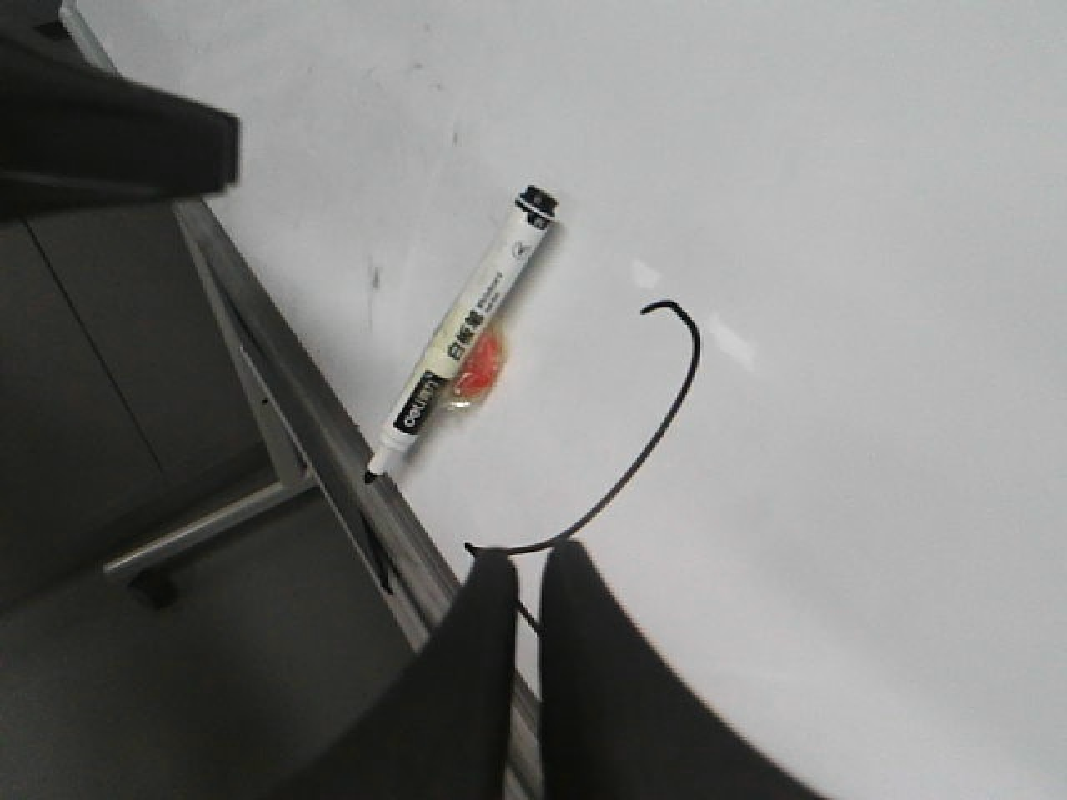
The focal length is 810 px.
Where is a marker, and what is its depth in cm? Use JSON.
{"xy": [524, 229], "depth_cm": 29.6}
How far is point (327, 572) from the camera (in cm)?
129.6
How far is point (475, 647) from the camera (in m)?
0.08
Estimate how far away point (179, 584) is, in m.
1.33
